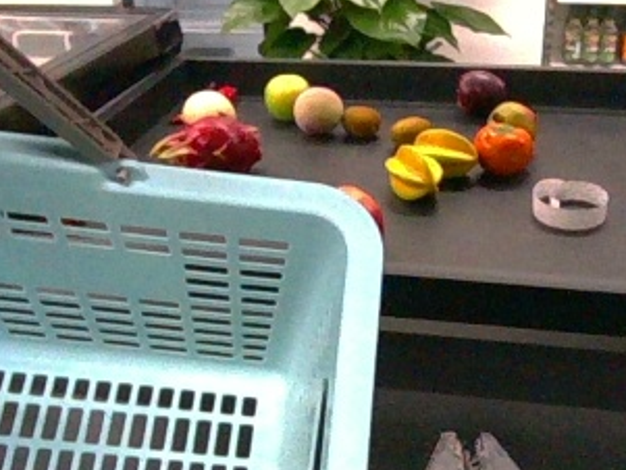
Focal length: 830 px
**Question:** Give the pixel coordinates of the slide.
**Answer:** Not found.

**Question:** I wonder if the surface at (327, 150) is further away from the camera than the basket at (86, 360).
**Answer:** Yes.

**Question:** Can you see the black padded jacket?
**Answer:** No.

